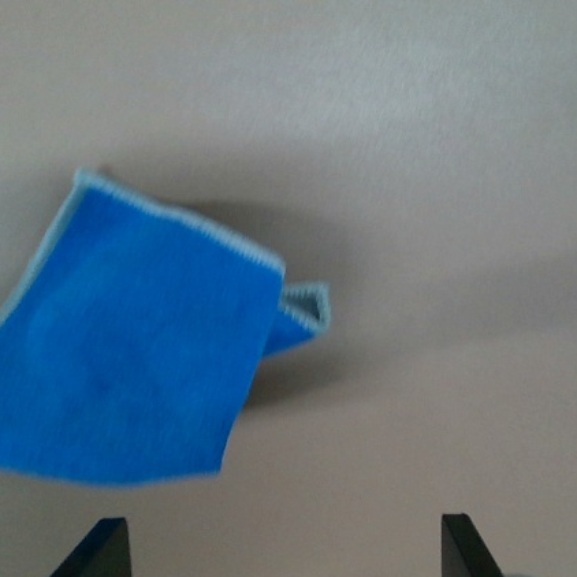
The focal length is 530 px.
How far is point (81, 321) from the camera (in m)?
0.239
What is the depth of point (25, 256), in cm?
25.5
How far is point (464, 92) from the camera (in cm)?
24.4
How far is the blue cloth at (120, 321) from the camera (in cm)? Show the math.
Real span ≈ 14.0 cm
Edges: (8, 469), (200, 218)
Span in the image = √((200 − 8)² + (469 − 218)²) = 316 px
Depth = focal length × real span ÷ span in the image = 530 × 14.0 ÷ 316 = 23.5 cm
